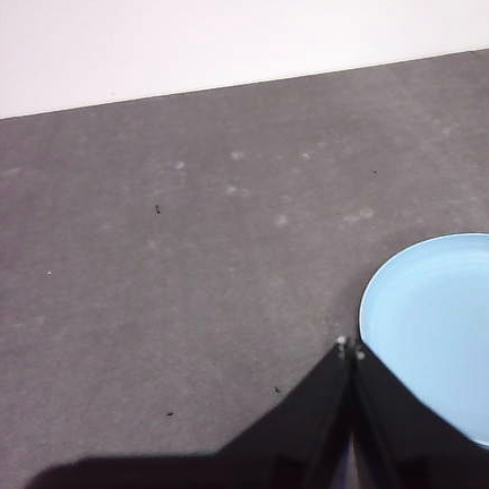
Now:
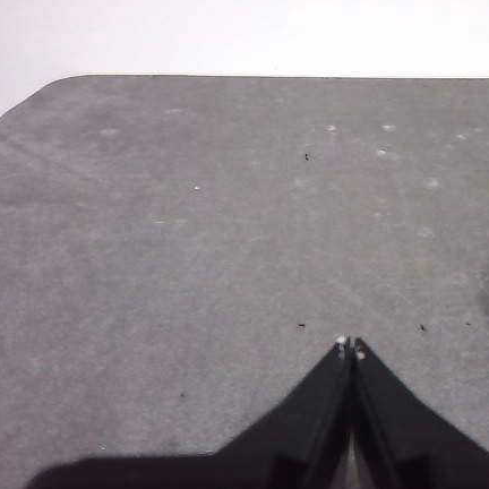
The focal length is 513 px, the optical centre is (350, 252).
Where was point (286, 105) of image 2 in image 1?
[131, 142]
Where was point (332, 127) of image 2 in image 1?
[180, 164]
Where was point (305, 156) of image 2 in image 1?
[156, 209]
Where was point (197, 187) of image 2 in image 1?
[50, 271]
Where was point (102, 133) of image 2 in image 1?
out of view
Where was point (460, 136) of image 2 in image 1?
[304, 155]
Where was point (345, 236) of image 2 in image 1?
[203, 301]
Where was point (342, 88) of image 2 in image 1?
[187, 108]
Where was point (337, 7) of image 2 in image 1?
[164, 25]
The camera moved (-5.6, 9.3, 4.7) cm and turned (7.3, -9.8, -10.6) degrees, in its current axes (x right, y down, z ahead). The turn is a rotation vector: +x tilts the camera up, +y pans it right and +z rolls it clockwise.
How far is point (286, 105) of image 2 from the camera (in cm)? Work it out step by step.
In image 1: (131, 142)
Lens distortion: small
Corrected for the turn = (131, 142) rotated by (-7.3, 9.8, 10.6) degrees = (248, 185)
Shift in y = 185 - 105 = 80 px
Pixels from centre = 185 - 252 = -67 px
Depth = (focal length · move down - pixels from centre · move ahead) / shift = (513 · 9.3 - (-67) · 4.7) / 80 = (4770.9 - (-314.9)) / 80 = 5085.8 / 80 = 63.6 cm
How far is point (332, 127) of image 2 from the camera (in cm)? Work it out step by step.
In image 1: (180, 164)
Lens distortion: small
Corrected for the turn = (180, 164) rotated by (-7.3, 9.8, 10.6) degrees = (287, 212)
Shift in y = 212 - 127 = 85 px
Pixels from centre = 212 - 252 = -40 px
Depth = (focal length · move down - pixels from centre · move ahead) / shift = (513 · 9.3 - (-40) · 4.7) / 85 = (4770.9 - (-188)) / 85 = 4958.9 / 85 = 58.3 cm
